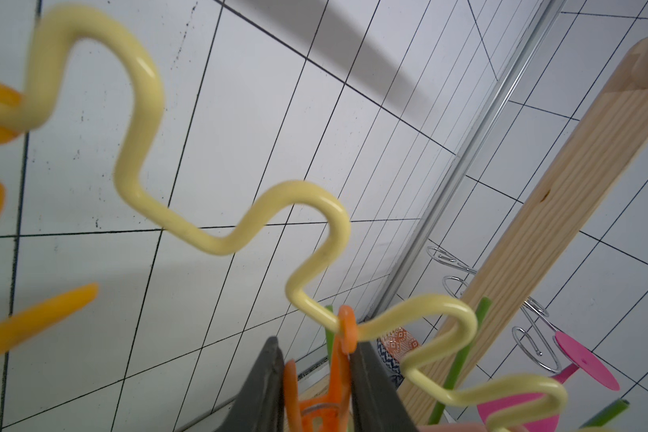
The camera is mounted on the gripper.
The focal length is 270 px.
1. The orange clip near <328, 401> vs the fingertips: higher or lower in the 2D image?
lower
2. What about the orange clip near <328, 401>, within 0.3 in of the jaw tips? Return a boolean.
false
